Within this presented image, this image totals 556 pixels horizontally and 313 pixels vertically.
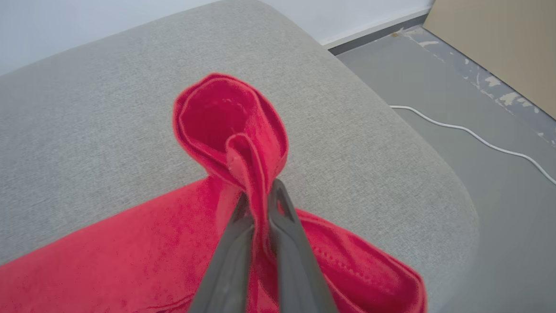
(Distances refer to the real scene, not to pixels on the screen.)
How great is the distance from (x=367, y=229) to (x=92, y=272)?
212mm

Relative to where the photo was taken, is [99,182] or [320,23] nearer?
[99,182]

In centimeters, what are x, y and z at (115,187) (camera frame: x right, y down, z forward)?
(-14.0, 2.6, 19.3)

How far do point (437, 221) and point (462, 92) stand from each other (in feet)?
2.49

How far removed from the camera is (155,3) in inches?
18.45

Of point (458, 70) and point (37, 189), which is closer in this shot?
point (37, 189)

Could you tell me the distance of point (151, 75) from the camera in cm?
27.4

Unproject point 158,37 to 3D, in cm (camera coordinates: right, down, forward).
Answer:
(-16.3, -16.2, 32.6)

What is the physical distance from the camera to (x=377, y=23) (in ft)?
2.69

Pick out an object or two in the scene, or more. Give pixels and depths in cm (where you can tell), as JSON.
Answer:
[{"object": "red garment", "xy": [223, 120]}, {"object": "grey tabletop", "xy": [86, 100], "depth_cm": 25.0}]

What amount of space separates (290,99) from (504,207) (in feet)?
1.99

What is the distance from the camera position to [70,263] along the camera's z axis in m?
0.15

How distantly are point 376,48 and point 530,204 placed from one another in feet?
2.19

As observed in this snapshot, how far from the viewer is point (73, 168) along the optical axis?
0.660ft

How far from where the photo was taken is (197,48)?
31.0cm

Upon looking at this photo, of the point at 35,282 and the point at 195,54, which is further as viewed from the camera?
the point at 195,54

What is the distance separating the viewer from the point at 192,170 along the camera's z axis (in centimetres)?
20.5

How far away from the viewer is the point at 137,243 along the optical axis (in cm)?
16.5
